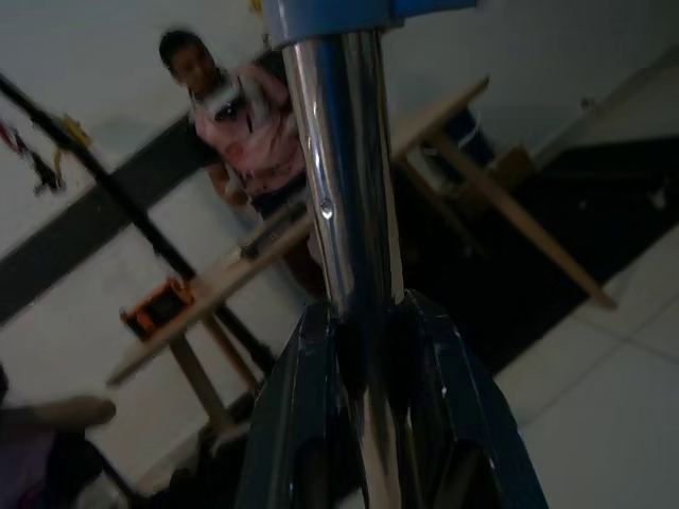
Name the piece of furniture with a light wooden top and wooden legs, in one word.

Table

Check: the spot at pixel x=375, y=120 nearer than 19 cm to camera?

yes

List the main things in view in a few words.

Chrome pole, gripper jaws, person, wooden table, orange and black object

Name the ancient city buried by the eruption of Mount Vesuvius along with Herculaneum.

Pompeii

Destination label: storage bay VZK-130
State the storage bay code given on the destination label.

The storage bay code is VZK-130.

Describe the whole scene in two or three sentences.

A shiny metal pole with a blue part at its top stands in front of the camera, between the dark jaws of a gripper. Behind it, in a dim and tilted view, a person in a pink top is by a wooden table with an orange and black object on it. The room has pale walls and a light tiled floor with a dark area on it.

